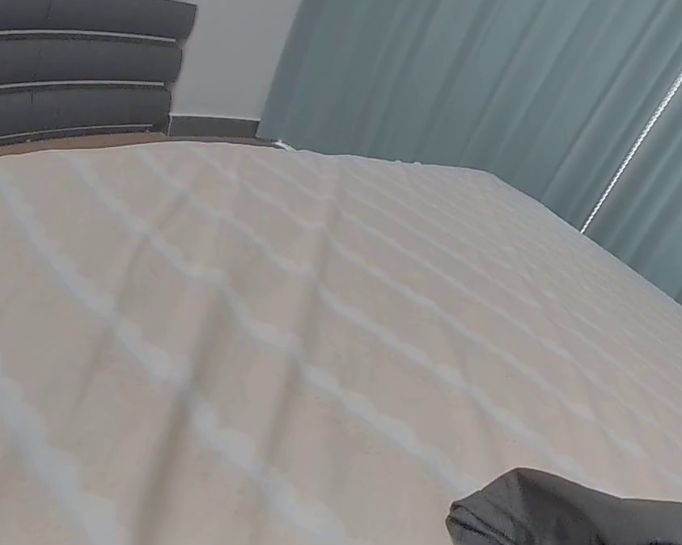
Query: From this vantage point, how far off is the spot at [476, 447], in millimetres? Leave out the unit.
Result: 232
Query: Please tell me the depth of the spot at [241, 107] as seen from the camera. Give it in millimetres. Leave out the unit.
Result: 2089
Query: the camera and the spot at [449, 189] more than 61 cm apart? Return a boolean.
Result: true
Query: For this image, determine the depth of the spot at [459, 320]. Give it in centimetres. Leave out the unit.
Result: 36.7
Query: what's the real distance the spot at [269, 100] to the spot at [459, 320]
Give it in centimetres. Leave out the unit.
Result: 204.6
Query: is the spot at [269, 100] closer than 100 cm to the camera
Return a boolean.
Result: false
